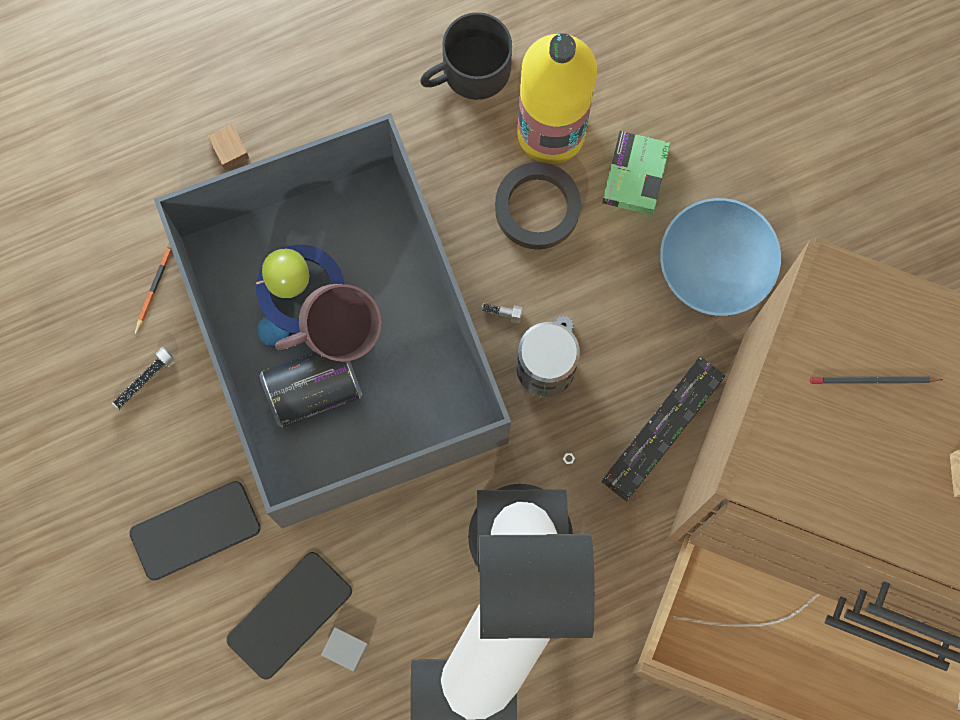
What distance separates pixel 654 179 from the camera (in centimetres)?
238.7

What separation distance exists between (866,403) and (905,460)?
68 millimetres

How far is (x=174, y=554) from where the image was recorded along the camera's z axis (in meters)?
2.313

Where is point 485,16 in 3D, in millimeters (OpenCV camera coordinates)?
(7, -433, 2374)

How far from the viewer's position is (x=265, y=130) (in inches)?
95.50

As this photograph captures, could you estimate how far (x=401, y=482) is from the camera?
91.71 inches

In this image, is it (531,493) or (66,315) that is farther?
(66,315)

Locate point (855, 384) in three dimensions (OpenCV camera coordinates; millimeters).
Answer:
(377, 25, 1890)

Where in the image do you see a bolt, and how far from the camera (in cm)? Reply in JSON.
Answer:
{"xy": [145, 376], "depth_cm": 234.6}

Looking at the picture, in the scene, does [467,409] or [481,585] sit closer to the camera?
[481,585]

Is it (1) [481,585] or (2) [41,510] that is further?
(2) [41,510]

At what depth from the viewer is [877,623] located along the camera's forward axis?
2015 millimetres

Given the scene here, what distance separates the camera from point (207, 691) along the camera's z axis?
2.290 m

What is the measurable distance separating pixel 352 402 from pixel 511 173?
354 millimetres

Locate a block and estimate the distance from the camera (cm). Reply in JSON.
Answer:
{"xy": [228, 146], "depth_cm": 239.6}

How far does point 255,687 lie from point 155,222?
0.601 metres

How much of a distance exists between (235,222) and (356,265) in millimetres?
165

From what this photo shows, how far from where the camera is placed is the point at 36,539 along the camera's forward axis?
232.5 centimetres

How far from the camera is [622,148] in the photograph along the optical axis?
2395 mm
